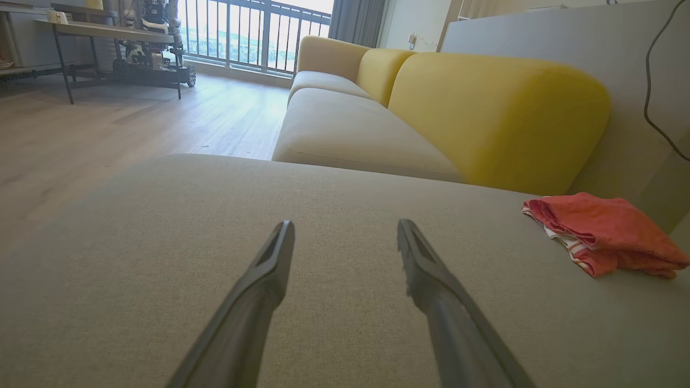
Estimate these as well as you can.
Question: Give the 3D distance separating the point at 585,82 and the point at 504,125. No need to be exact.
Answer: Approx. 0.22 m

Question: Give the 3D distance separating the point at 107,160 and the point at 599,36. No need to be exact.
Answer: Approx. 1.88 m

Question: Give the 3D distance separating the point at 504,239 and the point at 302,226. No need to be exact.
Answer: Approx. 0.30 m

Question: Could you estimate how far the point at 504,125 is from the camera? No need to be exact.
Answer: Approx. 0.74 m

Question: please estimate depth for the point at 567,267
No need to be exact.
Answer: Approx. 0.36 m

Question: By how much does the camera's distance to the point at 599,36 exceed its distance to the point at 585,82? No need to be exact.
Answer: Approx. 0.11 m

